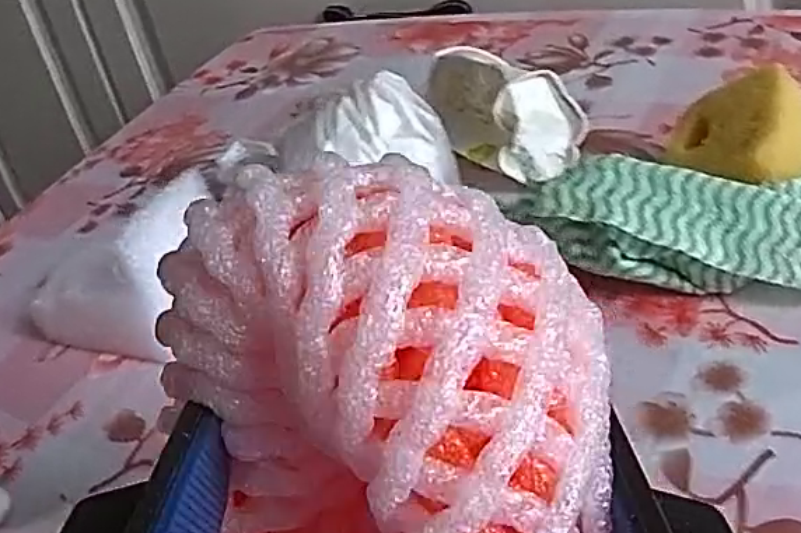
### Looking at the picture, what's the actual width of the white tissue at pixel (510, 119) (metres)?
0.05 metres

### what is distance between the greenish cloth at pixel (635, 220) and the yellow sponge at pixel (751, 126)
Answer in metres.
0.06 metres

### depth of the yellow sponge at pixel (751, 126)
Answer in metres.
0.29 metres

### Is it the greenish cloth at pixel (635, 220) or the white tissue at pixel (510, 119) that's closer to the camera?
the greenish cloth

